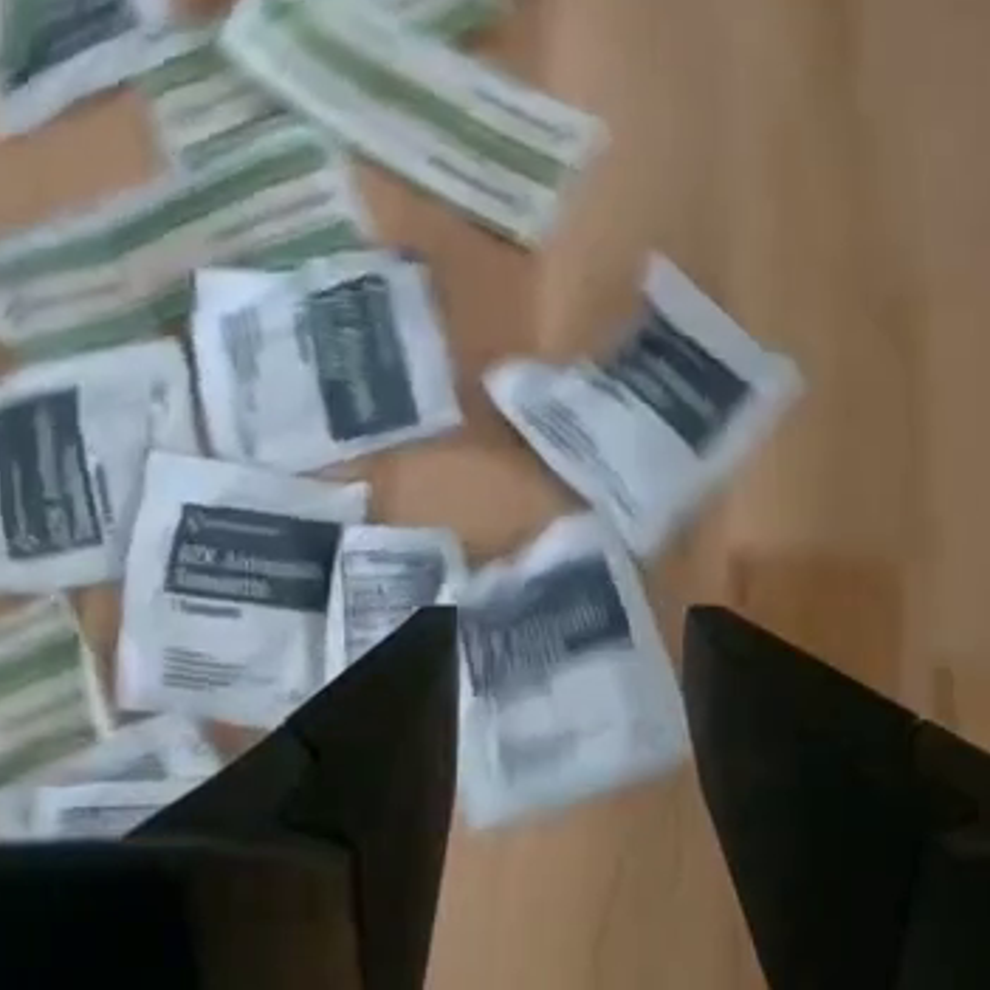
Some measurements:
**Question:** With a tolerance of 0.023 metres, is the gripper pointed at the squarish white packet at <562, 661>?
**Answer:** no

**Question:** Teleop check — nudging the hand 0.05 metres forward, would it still be short of the squarish white packet at <562, 661>?
**Answer:** yes

